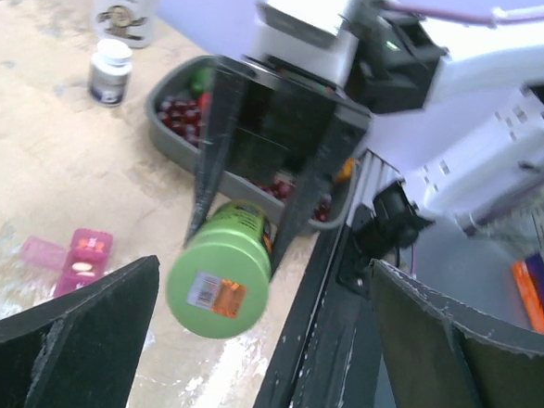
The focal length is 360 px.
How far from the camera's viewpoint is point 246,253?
0.169 meters

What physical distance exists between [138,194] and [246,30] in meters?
0.466

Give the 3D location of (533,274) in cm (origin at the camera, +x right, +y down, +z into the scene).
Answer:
(59.3, 16.1, 79.3)

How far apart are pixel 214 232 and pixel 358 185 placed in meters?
0.595

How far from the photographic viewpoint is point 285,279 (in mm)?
526

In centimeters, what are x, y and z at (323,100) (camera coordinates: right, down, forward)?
(3.1, -6.1, 21.3)

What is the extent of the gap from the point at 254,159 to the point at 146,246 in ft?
0.834

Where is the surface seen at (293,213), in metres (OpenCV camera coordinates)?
(0.014, 0.006, 0.230)

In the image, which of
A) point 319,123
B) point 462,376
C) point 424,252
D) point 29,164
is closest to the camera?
point 462,376

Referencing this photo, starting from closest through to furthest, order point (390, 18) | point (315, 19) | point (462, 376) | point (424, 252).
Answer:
point (462, 376) < point (315, 19) < point (390, 18) < point (424, 252)

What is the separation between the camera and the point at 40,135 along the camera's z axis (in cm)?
47.6

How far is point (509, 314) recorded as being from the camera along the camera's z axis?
0.721 metres

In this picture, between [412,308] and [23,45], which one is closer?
[412,308]

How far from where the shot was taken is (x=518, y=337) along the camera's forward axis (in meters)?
0.069

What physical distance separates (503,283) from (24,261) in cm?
87.6

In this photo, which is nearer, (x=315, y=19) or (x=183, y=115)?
(x=315, y=19)

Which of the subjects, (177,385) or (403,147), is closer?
(177,385)

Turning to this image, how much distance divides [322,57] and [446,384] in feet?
0.595

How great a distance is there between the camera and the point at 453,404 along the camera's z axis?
73mm

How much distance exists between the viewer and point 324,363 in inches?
18.55

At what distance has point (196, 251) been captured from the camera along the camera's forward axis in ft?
0.552

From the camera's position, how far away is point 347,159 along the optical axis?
0.715 feet

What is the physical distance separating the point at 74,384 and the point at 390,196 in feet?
1.673
